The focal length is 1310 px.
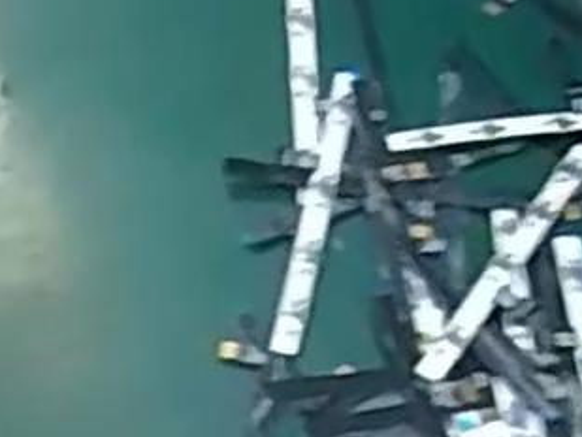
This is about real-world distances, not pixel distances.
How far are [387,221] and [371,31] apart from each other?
0.04 m

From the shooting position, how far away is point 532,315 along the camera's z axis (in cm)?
23.3

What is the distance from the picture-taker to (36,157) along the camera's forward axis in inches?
9.93

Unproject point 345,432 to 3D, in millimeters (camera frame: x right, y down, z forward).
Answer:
(9, 37, 224)

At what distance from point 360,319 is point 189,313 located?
0.03 m

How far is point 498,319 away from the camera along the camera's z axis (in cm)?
23.2

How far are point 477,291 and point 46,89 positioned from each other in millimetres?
94

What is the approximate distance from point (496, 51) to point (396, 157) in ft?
0.11

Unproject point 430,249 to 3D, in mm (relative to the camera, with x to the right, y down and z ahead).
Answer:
(26, 6, 244)

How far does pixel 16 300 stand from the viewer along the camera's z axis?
0.24 m

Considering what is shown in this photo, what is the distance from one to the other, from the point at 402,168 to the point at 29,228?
7.1 cm

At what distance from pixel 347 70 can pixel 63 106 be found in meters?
0.06

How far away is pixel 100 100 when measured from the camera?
0.849 ft

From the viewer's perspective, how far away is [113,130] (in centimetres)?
25.5

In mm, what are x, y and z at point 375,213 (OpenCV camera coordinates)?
(16, -1, 248)

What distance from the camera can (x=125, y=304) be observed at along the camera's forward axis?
9.37 inches

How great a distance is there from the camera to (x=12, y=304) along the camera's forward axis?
0.24m

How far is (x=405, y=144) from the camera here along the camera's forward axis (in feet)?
0.83
